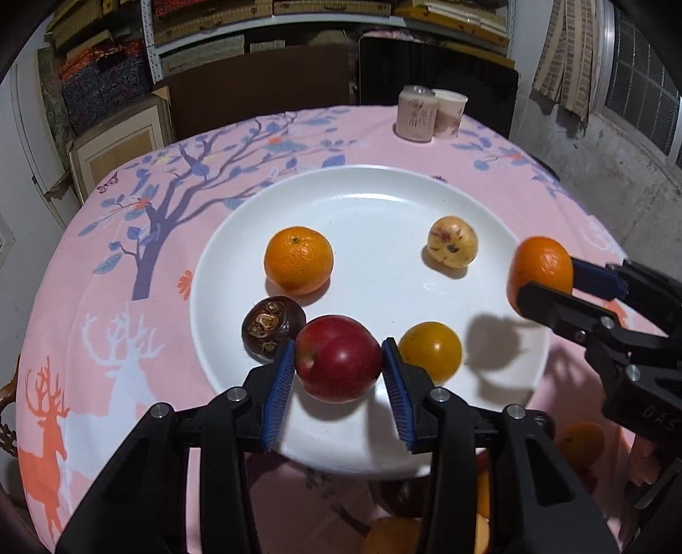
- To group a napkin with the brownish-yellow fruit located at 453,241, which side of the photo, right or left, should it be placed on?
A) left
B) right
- B)
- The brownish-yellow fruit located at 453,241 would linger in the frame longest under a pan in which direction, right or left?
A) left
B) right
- B)
